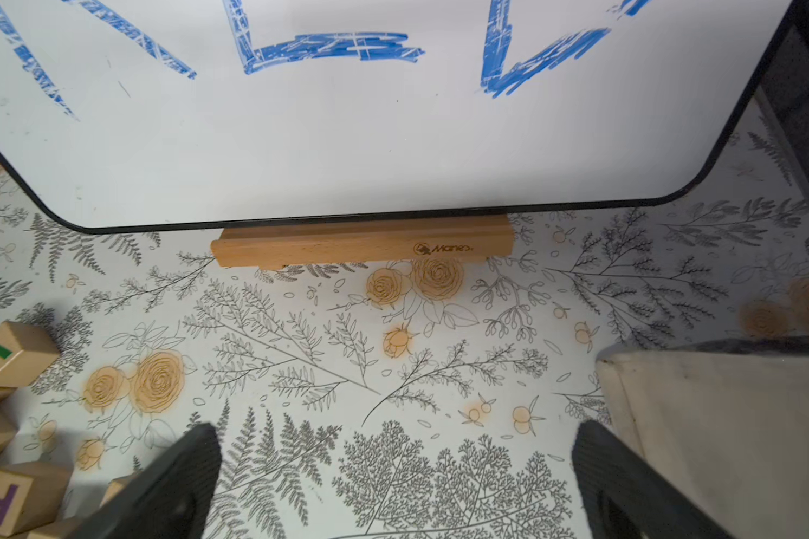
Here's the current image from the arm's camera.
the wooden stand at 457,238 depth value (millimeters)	224
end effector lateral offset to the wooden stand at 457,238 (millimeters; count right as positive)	39
